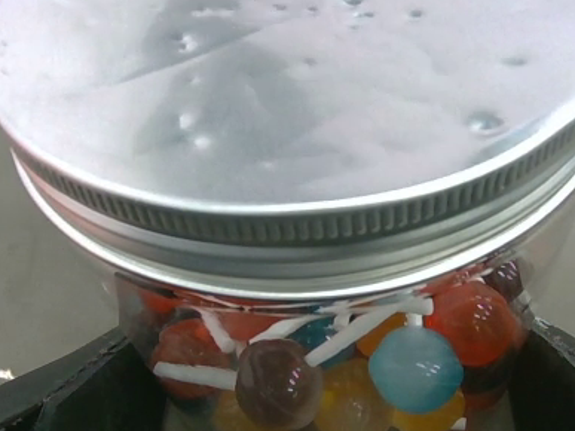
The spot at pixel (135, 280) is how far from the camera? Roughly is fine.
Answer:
I'd say 0.07 metres.
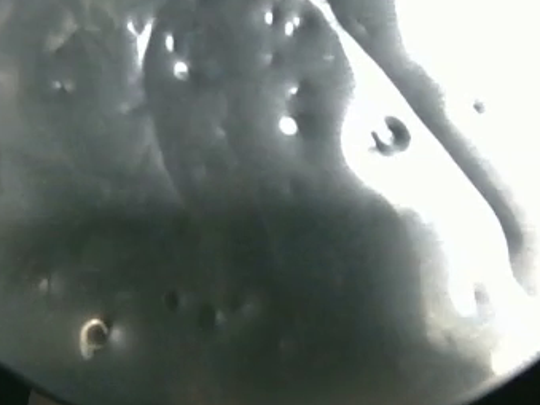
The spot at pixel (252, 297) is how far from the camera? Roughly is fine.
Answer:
I'd say 0.05 metres.
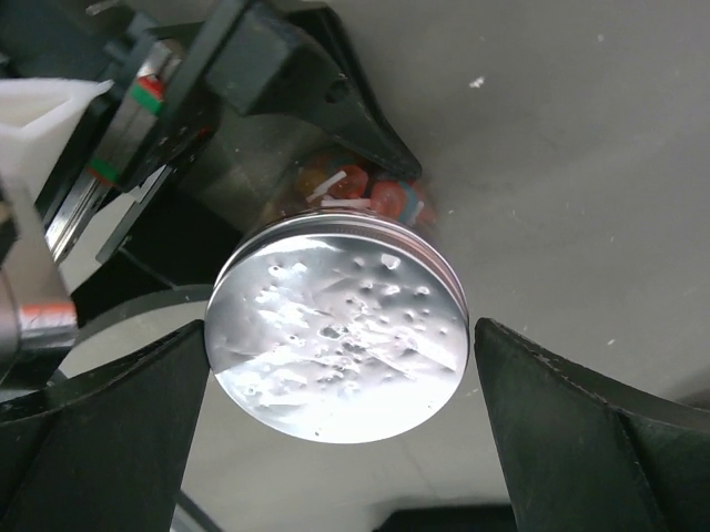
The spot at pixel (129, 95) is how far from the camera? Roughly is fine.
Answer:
I'd say 0.10 metres.
